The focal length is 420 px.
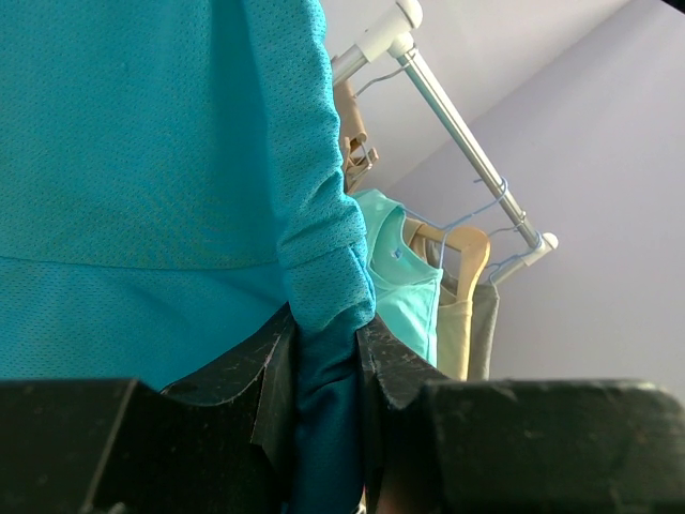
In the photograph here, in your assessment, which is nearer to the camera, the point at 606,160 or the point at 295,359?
the point at 295,359

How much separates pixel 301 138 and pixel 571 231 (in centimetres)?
73.1

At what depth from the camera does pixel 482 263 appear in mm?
604

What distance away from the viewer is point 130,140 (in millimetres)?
130

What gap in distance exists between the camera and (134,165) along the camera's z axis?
13.1 cm

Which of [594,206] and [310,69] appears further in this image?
[594,206]

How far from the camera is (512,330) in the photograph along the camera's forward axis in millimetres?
739

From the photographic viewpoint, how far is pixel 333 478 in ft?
0.36

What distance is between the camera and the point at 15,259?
0.13 meters

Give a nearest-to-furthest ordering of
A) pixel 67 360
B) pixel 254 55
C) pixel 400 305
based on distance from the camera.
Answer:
pixel 254 55, pixel 67 360, pixel 400 305

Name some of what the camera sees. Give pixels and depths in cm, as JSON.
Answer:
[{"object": "cloth", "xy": [161, 161], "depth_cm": 13.2}]

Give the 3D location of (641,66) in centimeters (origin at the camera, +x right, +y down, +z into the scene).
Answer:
(51.4, -34.0, 71.9)

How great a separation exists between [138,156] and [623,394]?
0.14 m

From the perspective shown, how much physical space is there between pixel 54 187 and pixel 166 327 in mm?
55

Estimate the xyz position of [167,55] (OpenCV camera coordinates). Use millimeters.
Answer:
(-54, -63, 126)

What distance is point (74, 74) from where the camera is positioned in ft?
0.41

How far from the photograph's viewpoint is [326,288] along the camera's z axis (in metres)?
0.11

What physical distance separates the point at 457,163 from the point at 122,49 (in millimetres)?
822
